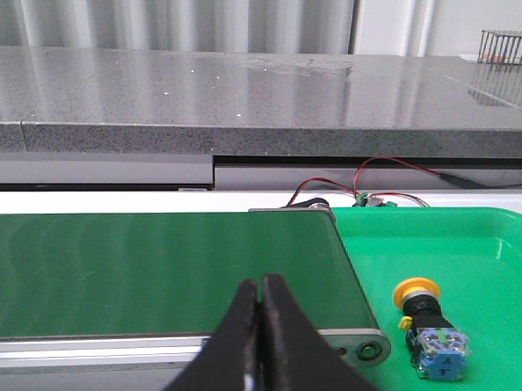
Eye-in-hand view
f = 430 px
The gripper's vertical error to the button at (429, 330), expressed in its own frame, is 13.6 cm down.
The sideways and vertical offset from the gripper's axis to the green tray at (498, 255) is 25.0 cm to the right and 15.3 cm down.
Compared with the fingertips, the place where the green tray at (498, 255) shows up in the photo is higher.
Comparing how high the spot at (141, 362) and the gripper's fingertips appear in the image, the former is lower.
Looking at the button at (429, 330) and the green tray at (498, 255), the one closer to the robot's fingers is the button.
